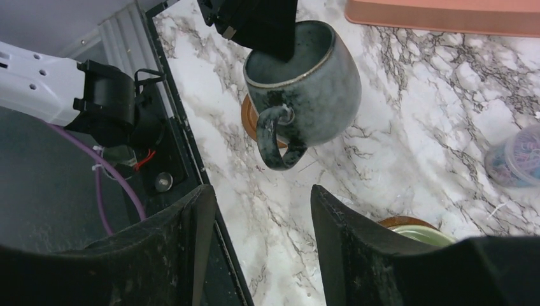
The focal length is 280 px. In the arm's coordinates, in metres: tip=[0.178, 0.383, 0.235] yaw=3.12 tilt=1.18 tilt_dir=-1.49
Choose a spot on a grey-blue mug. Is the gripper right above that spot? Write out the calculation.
Grey-blue mug: at (304, 90)
Spot straight below the gripper: (312, 218)
Gap right in the image ≈ 0.021 m, after correcting for the viewing angle (in raw pixels, the point is left of the landing spot)
Gap up in the image ≈ 0.077 m
Image right, in the arm's axes = (cos(yaw), sin(yaw)) = (cos(3.12), sin(3.12)) = (-1.000, 0.022)
Image up, in the arm's axes = (-sin(yaw), cos(yaw)) = (-0.022, -1.000)
Move = gap right × image right + gap up × image up = 0.021 × (-1.000, 0.022) + 0.077 × (-0.022, -1.000) = (-0.023, -0.077) m
Target = tip + move = (0.178, 0.383) + (-0.023, -0.077) = (0.155, 0.306) m
Distance to move = √((-0.023)² + (-0.077)²) = 0.080 m
Lined up (within 0.02 m)? 0.080 ≥ 0.02, so no
